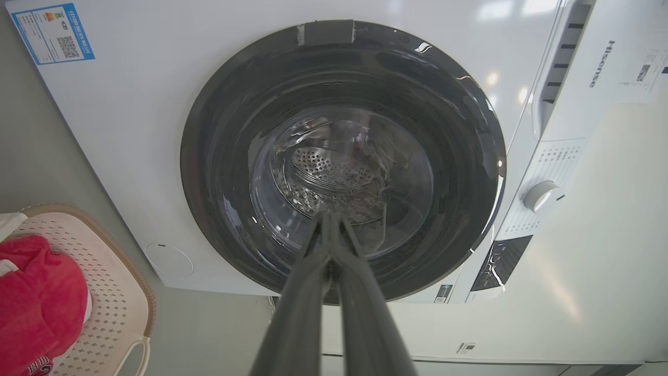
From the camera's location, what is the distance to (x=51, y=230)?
31.4 cm

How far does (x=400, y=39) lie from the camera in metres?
0.255

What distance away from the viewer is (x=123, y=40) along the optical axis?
303 mm

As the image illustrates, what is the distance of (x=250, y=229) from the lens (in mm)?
433

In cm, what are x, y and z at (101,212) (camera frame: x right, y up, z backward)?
(-42.2, -5.8, -46.0)

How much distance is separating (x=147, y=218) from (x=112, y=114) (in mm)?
205

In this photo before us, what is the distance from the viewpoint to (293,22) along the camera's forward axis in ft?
0.903

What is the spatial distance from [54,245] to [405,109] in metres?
0.499

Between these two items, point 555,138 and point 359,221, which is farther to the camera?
point 359,221

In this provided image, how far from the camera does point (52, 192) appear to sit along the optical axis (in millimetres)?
382

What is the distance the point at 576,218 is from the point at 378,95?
1.479 ft

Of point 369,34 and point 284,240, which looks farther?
point 284,240

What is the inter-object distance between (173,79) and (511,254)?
1.912 feet

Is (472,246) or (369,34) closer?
(369,34)

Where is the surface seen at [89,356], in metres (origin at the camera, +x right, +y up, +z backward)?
(-0.377, -0.274, -0.377)

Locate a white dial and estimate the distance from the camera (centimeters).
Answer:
(540, 196), 34.9 centimeters

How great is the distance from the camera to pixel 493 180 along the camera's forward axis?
32.9 cm

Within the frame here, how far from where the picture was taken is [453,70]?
10.53 inches
